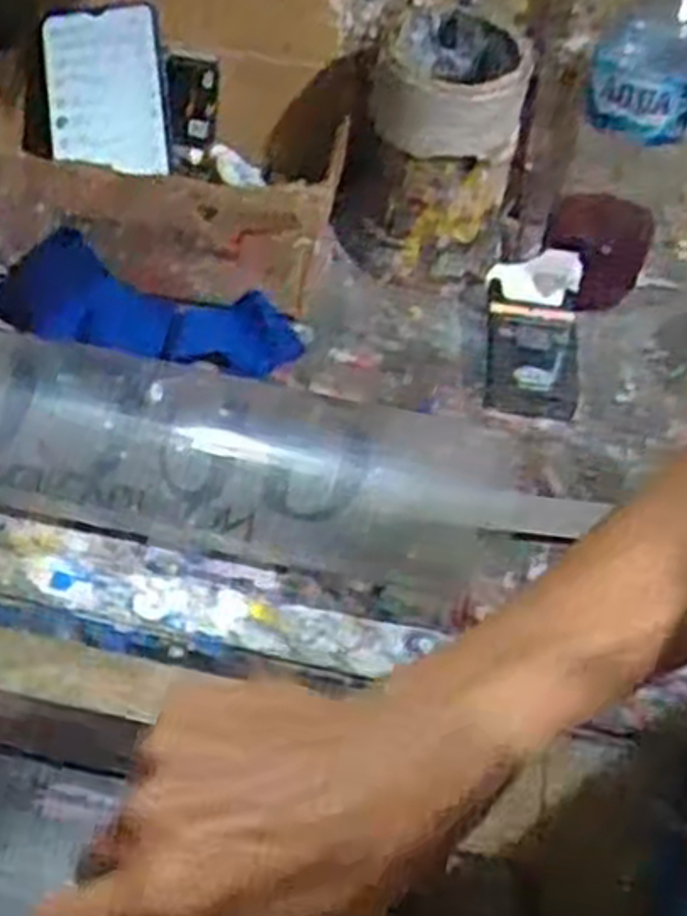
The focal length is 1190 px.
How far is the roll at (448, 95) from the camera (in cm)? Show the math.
Opposite edges: (369, 85), (529, 85)
Real size ≈ 9.6 cm
Apparent size = 529 − 369 = 160 px
Depth = focal length × real size / apparent size = 1190 × 9.6 / 160 = 71.4 cm
